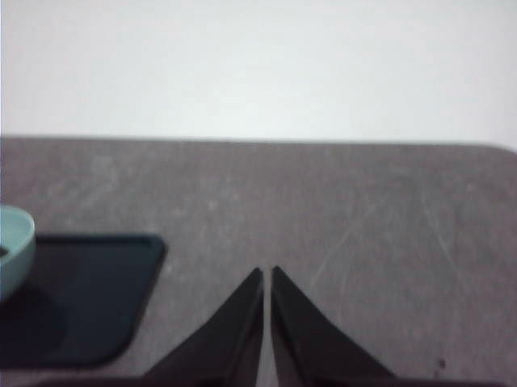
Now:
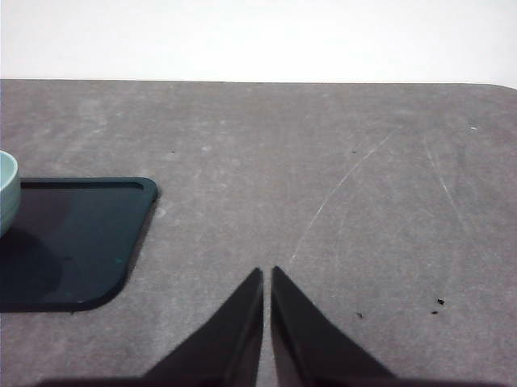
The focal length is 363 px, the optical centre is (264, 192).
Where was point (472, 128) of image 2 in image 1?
[469, 187]
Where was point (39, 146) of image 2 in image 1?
[52, 202]
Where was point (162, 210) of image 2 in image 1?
[169, 267]
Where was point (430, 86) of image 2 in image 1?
[427, 146]
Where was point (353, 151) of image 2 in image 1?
[353, 209]
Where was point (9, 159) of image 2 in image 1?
[27, 217]
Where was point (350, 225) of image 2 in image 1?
[351, 283]
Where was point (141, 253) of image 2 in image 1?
[147, 311]
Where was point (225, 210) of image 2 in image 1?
[230, 267]
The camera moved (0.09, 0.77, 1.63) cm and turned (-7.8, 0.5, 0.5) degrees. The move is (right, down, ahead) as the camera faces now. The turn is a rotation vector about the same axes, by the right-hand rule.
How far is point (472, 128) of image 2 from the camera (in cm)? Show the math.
Match in image 1: (469, 187)
Lens distortion: small
Corrected for the turn = (469, 187) rotated by (7.8, -0.5, -0.5) degrees = (467, 136)
Parallax in y = 136 − 128 = 8 px, too small to triangulate
Estimated depth ≈ 52.4 cm
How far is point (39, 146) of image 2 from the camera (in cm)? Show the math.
Match in image 1: (52, 202)
Lens distortion: small
Corrected for the turn = (52, 202) rotated by (7.8, -0.5, -0.5) degrees = (46, 154)
Parallax in y = 154 − 146 = 8 px, too small to triangulate
Estimated depth ≈ 44.7 cm
